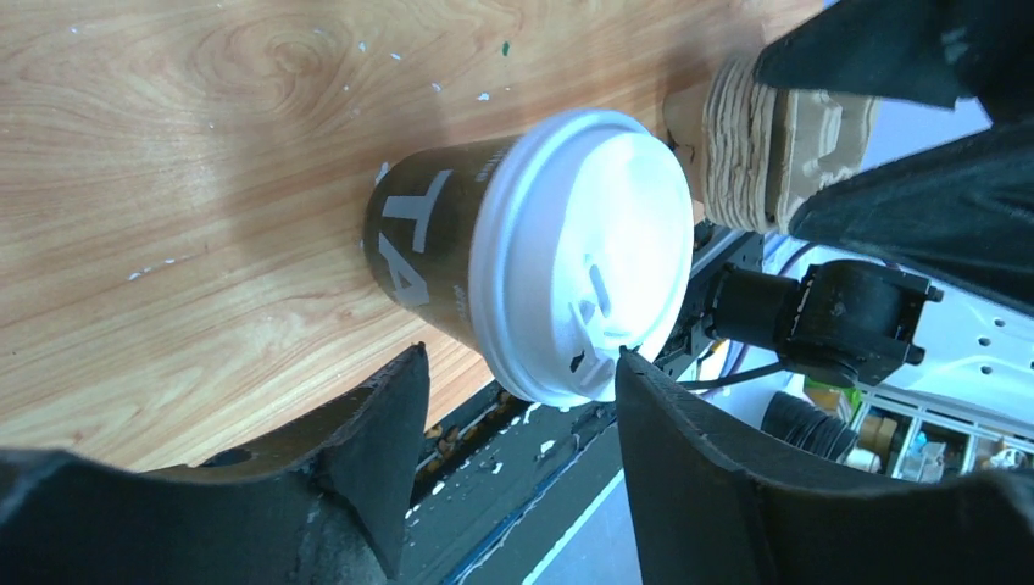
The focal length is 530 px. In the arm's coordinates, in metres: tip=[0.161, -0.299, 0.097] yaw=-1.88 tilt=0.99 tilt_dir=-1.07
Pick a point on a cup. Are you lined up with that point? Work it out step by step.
Cup: pixel (537, 262)
Spot straight below the gripper: (521, 359)
Gap right in the image: about -0.008 m (as if seen from straight overhead; perspective puts the point's pixel right of the landing spot)
Gap up in the image: about 0.030 m
Image right, in the arm's axes = (cos(yaw), sin(yaw)) = (cos(-1.88), sin(-1.88)) = (-0.304, -0.953)
Image up, in the arm's axes = (-sin(yaw), cos(yaw)) = (0.953, -0.304)
Move = gap right * image right + gap up * image up = -0.008 * (-0.304, -0.953) + 0.030 * (0.953, -0.304) = (0.031, -0.001) m
Target = tip + move = (0.161, -0.299) + (0.031, -0.001) = (0.192, -0.300) m
Length of the move = sqrt(0.031^2 + (-0.001)^2) = 0.031 m
Lined up (within 0.02 m)? 0.031 >= 0.02, so no
